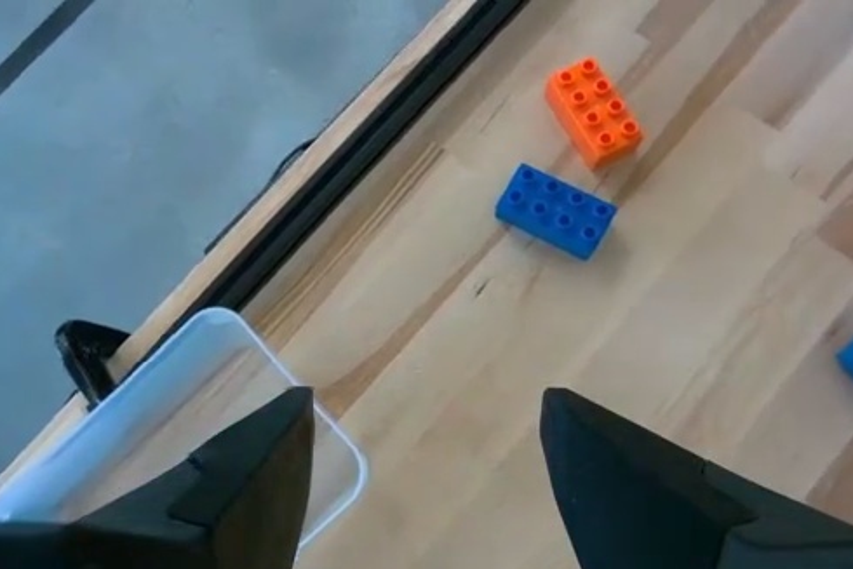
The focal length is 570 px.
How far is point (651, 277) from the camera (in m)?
0.340
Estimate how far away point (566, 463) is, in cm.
9.5
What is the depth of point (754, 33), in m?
0.364
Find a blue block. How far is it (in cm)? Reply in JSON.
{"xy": [544, 206], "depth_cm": 33.8}
